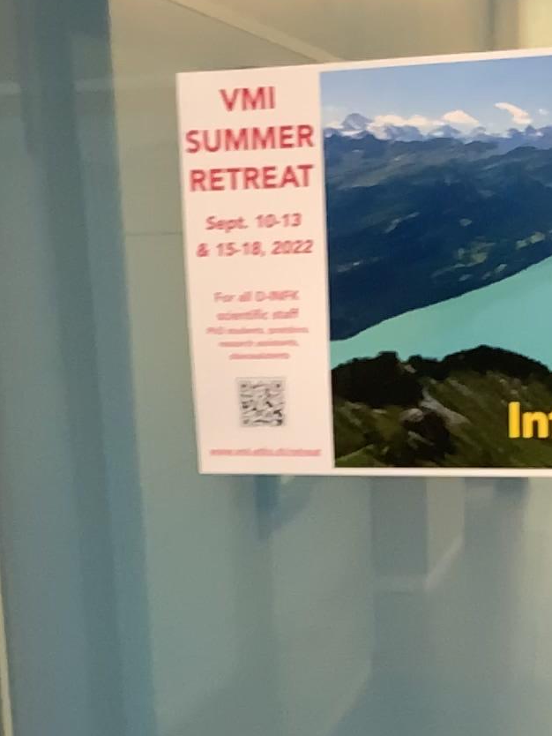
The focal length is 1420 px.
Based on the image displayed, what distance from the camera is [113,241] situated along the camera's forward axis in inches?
115

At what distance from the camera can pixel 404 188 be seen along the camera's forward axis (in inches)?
40.7

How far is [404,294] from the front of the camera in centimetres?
104

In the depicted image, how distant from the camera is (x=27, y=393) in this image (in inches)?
117

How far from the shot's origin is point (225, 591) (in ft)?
11.5

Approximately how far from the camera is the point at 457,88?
102 centimetres

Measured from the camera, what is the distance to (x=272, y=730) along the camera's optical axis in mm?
3843

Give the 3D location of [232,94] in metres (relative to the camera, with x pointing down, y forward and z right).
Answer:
(-0.20, 1.07, -0.03)

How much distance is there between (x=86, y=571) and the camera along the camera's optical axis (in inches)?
120

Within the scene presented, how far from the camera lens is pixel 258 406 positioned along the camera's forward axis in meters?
1.08
